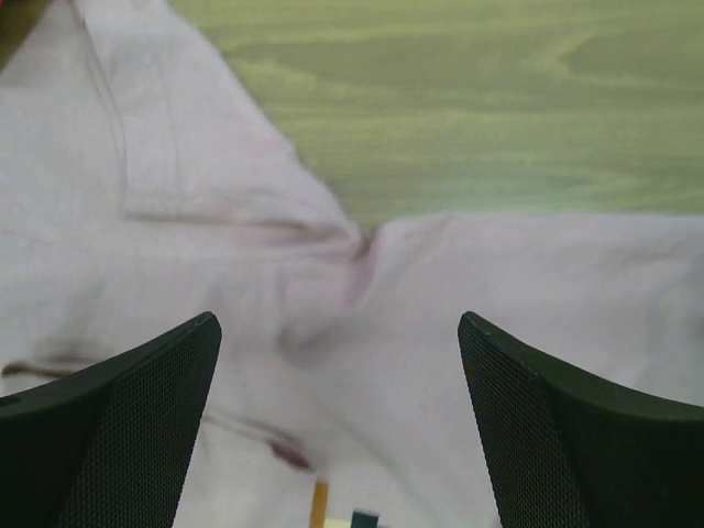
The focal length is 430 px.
How far is the fingertip position from the cloth near (160,206)?
A: 0.131 meters
B: 0.225 meters
Answer:
A
